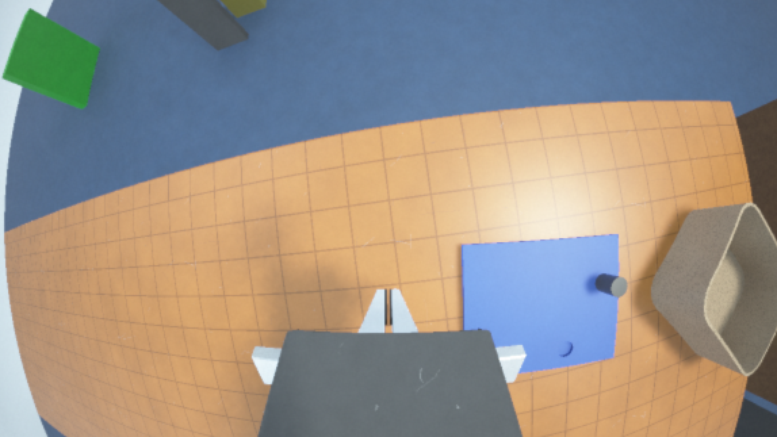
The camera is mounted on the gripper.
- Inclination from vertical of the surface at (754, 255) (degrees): 0
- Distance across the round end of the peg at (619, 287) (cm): 1.8
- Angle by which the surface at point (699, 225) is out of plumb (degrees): 0
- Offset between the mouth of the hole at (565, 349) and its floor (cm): 0.5
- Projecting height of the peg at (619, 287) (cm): 3.1
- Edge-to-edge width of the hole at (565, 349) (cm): 1.6
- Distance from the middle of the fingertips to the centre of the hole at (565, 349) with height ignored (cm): 16.7
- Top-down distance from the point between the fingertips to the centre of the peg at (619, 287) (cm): 18.2
